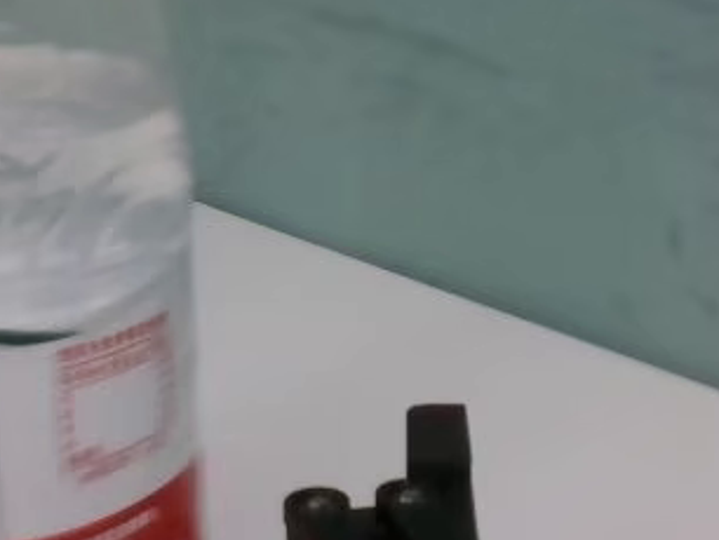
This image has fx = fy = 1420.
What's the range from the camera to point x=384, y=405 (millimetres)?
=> Close to 472mm.
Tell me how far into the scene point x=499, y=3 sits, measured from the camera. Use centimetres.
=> It's roughly 51.4cm from the lens.
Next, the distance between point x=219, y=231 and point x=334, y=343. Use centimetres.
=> Estimated: 14.6cm.
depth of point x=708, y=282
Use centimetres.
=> Somewhere near 47.3cm.
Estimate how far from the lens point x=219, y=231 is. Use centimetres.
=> Maybe 64.8cm.
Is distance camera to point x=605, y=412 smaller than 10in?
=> No.
